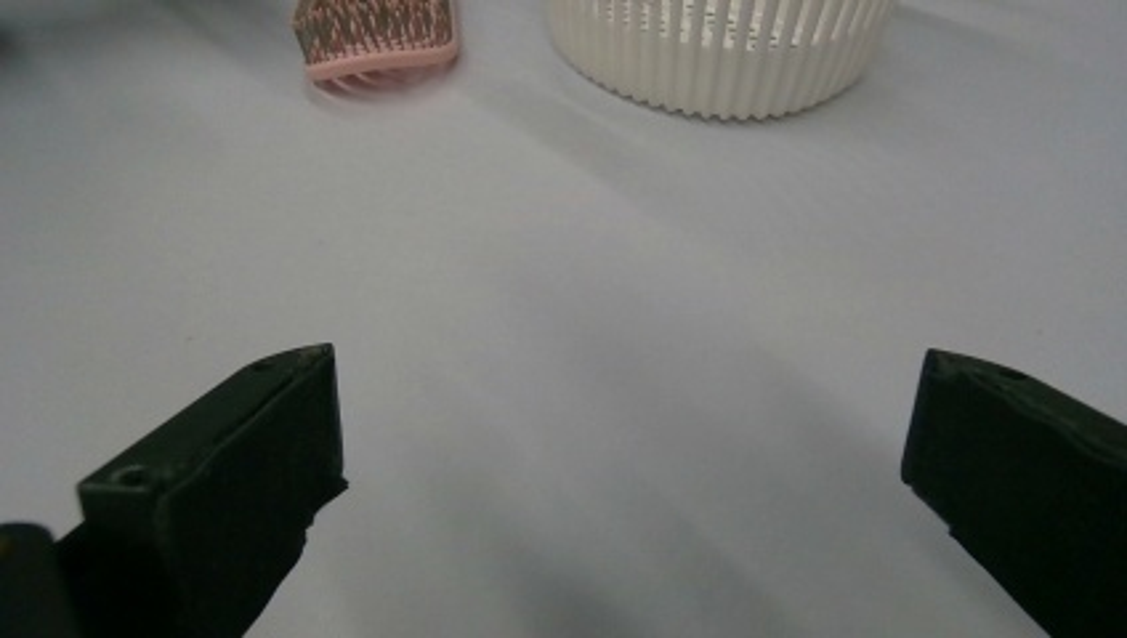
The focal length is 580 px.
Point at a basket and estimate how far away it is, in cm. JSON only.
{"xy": [713, 59], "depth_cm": 20.8}
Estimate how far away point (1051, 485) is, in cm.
6.6
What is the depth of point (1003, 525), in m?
0.07
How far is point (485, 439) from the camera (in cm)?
15.2
